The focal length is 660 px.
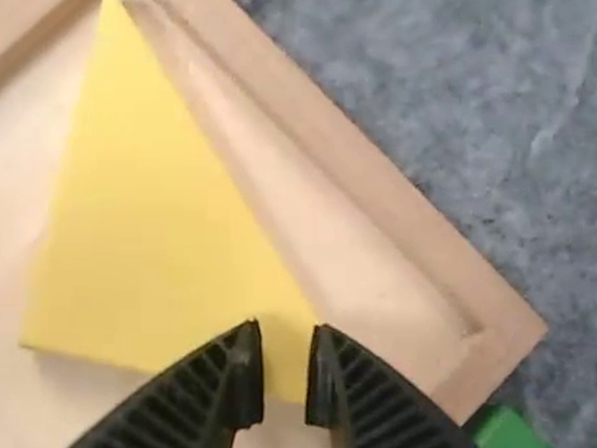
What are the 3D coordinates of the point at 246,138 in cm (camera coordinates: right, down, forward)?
(-1.1, -1.8, 13.6)

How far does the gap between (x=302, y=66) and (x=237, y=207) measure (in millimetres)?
33

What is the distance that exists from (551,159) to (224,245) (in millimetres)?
73

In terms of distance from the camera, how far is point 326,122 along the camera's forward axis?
13.8 centimetres

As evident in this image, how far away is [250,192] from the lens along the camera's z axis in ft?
0.447

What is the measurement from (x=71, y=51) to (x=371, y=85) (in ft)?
0.202

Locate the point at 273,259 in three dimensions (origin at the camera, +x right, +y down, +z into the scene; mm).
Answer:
(-5, 7, 135)

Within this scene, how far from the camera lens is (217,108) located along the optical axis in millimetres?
136

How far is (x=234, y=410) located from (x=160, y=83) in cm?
6.5

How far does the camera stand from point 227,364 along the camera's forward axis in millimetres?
114

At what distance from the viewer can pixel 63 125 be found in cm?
13.4

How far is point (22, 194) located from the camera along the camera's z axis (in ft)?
0.435

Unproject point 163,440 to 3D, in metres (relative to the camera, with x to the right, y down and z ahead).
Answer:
(-0.020, 0.032, 0.096)

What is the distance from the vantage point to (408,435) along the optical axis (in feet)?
0.323

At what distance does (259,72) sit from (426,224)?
0.152 ft

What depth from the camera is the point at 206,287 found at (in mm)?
134

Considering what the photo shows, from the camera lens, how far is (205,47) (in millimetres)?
134

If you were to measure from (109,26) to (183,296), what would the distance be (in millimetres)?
55
